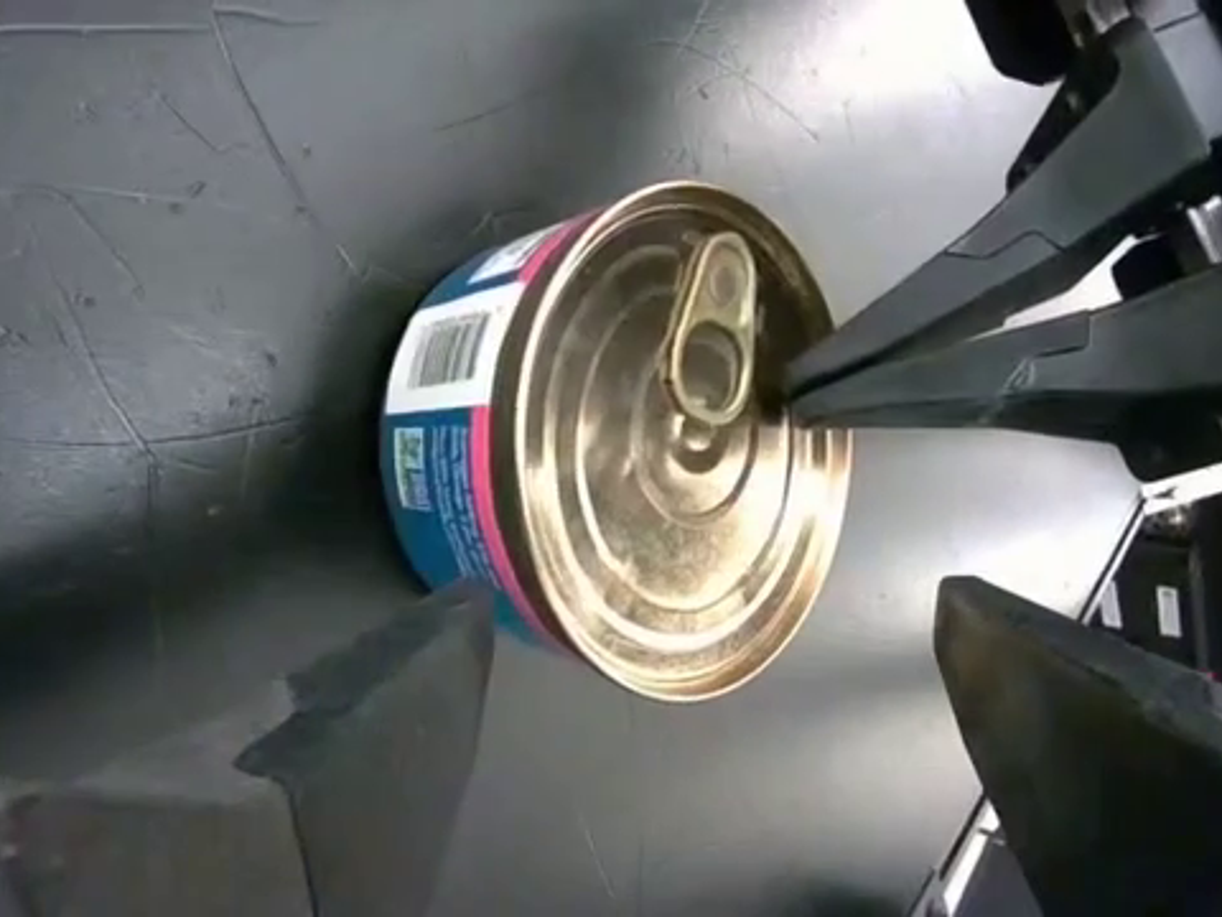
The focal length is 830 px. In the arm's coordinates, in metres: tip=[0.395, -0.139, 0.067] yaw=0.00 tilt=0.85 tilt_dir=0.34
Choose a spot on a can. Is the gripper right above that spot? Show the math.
Can: pixel (612, 482)
Spot straight below the gripper: (587, 580)
Error right in the picture ≈ 0.008 m
Error up in the picture ≈ 0.014 m
Picture right, in the arm's axes = (cos(yaw), sin(yaw)) = (cos(0.00), sin(0.00)) = (1.000, 0.000)
Picture up, in the arm's axes = (-sin(yaw), cos(yaw)) = (0.000, 1.000)
Move = error right * picture right + error up * picture up = 0.008 * (1.000, 0.000) + 0.014 * (0.000, 1.000) = (0.008, 0.014) m
New position = tip + move = (0.395, -0.139) + (0.008, 0.014) = (0.403, -0.125) m
Length of the move = sqrt(0.008^2 + 0.014^2) = 0.016 m
Lined up (within 0.02 m)? 0.016 < 0.02, so yes
